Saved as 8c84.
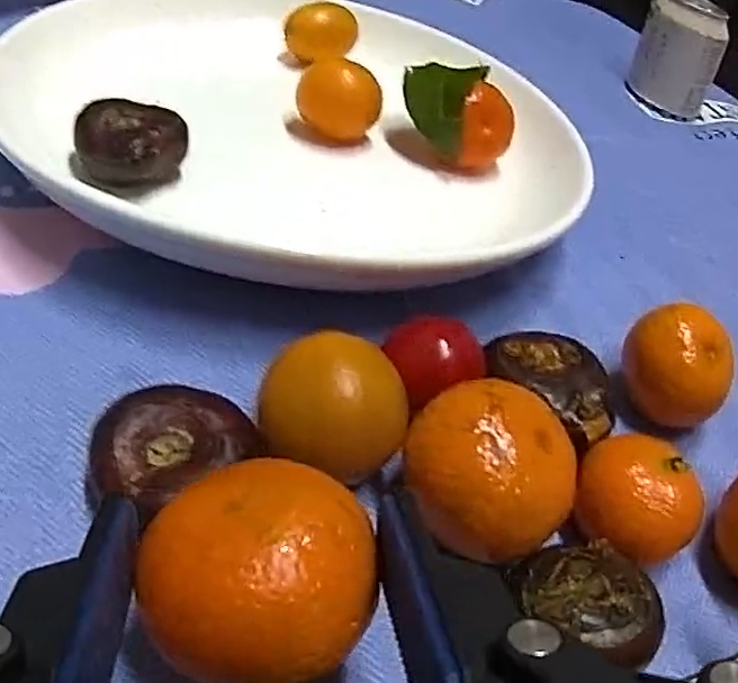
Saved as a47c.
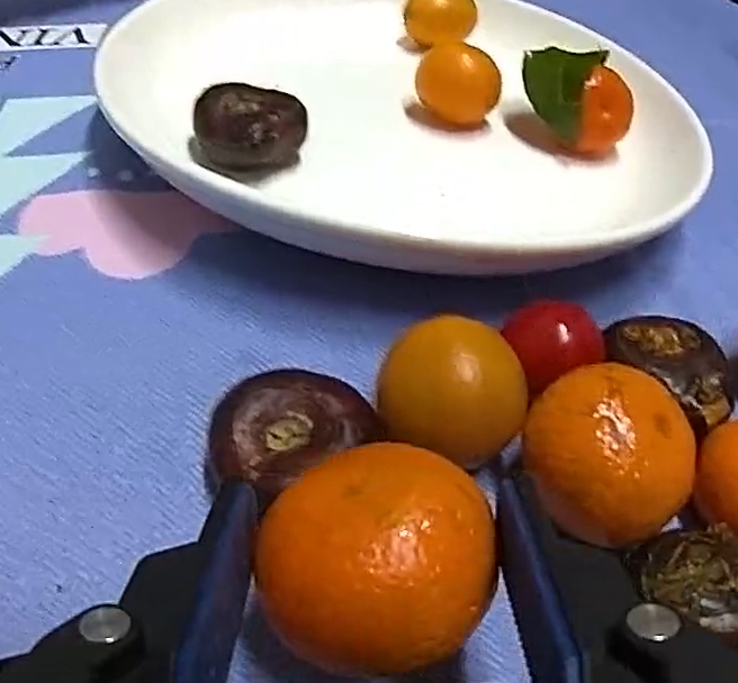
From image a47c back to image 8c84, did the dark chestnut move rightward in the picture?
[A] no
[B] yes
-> A
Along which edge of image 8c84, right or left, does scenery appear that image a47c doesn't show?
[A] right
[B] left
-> A
